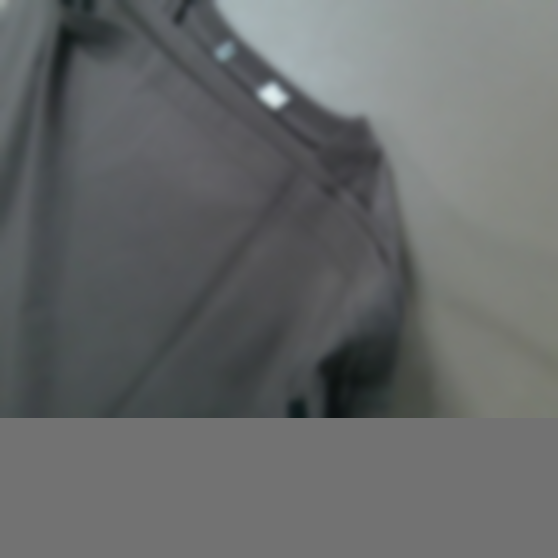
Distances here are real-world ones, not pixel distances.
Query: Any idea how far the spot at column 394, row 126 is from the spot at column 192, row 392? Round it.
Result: 18 cm
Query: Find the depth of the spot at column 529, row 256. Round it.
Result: 19 cm
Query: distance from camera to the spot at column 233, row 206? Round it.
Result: 24 cm
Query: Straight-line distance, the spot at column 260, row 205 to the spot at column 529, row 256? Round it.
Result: 14 cm
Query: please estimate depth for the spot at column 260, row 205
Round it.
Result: 23 cm
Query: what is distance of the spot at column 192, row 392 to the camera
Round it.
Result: 22 cm
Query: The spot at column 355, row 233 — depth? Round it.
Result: 21 cm
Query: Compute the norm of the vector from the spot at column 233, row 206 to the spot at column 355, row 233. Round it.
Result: 7 cm
